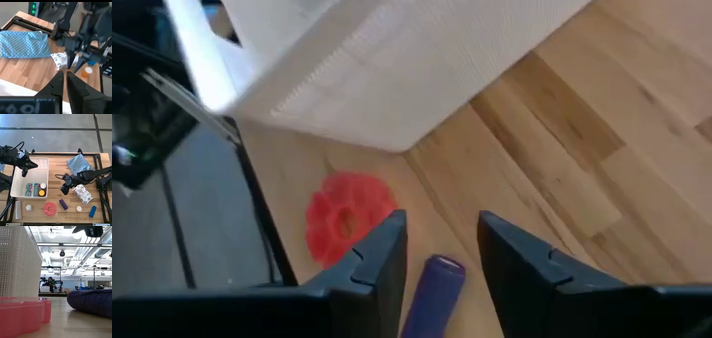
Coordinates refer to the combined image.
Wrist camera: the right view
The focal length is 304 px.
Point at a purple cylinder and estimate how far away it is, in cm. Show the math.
Position in the image: (432, 286)
Edges: (415, 294), (454, 307)
Apparent size = sqrt((454 - 415)**2 + (307 - 294)**2) = 41 px
True size ~ 4.1 cm
Depth = focal length * true size / apparent size = 304 * 4.1 / 41 = 30.4 cm
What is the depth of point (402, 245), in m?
0.091
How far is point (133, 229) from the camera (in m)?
2.051
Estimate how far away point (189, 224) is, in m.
1.792
